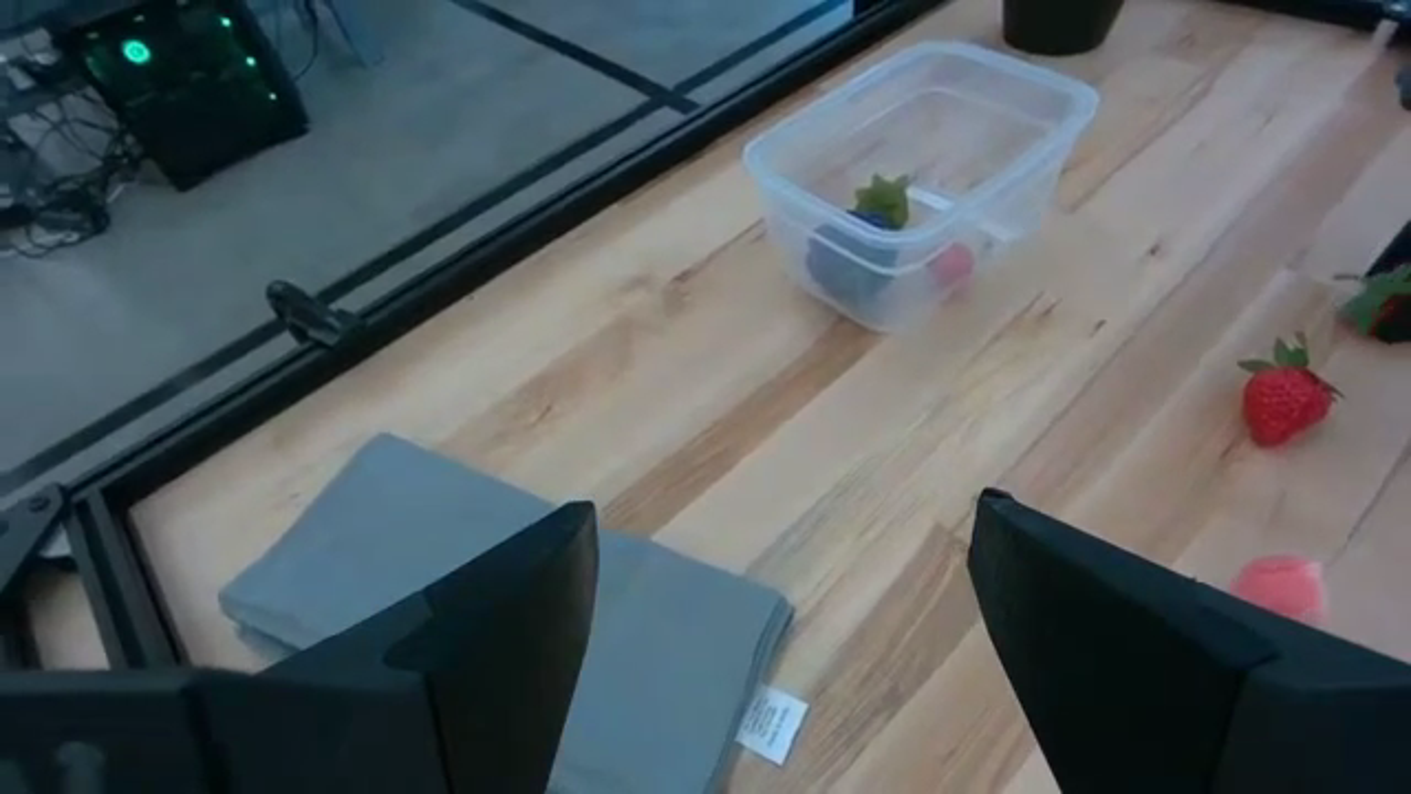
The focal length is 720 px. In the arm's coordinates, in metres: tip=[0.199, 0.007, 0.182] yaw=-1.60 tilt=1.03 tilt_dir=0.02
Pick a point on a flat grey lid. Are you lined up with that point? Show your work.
Flat grey lid: pixel (662, 645)
Going straight down, the gripper lands at: (787, 792)
Offset right in the picture ~ -0.048 m
Offset up in the picture ~ 0.053 m
Picture right, in the arm's axes = (cos(yaw), sin(yaw)) = (cos(-1.60), sin(-1.60)) = (-0.029, -1.000)
Picture up, in the arm's axes = (-sin(yaw), cos(yaw)) = (1.000, -0.029)
Move = offset right * picture right + offset up * picture up = -0.048 * (-0.029, -1.000) + 0.053 * (1.000, -0.029) = (0.054, 0.046) m
Target = tip + move = (0.199, 0.007) + (0.054, 0.046) = (0.253, 0.053) m
Length of the move = sqrt(0.054**2 + 0.046**2) = 0.071 m
Lined up (within 0.02 m)? 0.071 >= 0.02, so no
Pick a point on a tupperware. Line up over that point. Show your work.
Tupperware: pixel (927, 153)
Going straight down, the gripper lands at: (787, 792)
Offset right in the picture ~ 0.117 m
Offset up in the picture ~ 0.373 m
Picture right, in the arm's axes = (cos(yaw), sin(yaw)) = (cos(-1.60), sin(-1.60)) = (-0.029, -1.000)
Picture up, in the arm's axes = (-sin(yaw), cos(yaw)) = (1.000, -0.029)
Move = offset right * picture right + offset up * picture up = 0.117 * (-0.029, -1.000) + 0.373 * (1.000, -0.029) = (0.370, -0.128) m
Target = tip + move = (0.199, 0.007) + (0.370, -0.128) = (0.569, -0.121) m
Length of the move = sqrt(0.370**2 + (-0.128)**2) = 0.392 m
Lined up before moving (within 0.02 m)? 0.392 >= 0.02, so no
